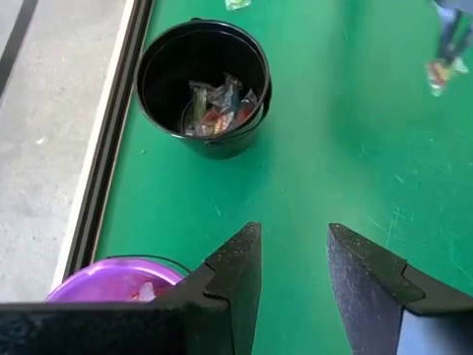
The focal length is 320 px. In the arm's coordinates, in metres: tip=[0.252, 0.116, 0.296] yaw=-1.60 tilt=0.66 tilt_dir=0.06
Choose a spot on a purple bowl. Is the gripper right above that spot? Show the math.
Purple bowl: at (109, 281)
Where the gripper would land: (292, 269)
Error right in the picture ~ -0.170 m
Error up in the picture ~ -0.014 m
Picture right, in the arm's axes = (cos(yaw), sin(yaw)) = (cos(-1.60), sin(-1.60)) = (-0.029, -1.000)
Picture up, in the arm's axes = (-sin(yaw), cos(yaw)) = (1.000, -0.029)
Move = error right * picture right + error up * picture up = -0.170 * (-0.029, -1.000) + (-0.014) * (1.000, -0.029) = (-0.009, 0.170) m
Goal = tip + move = (0.252, 0.116) + (-0.009, 0.170) = (0.243, 0.286) m
Length of the move = sqrt((-0.009)**2 + 0.170**2) = 0.170 m
Lined up (within 0.02 m)? 0.170 >= 0.02, so no
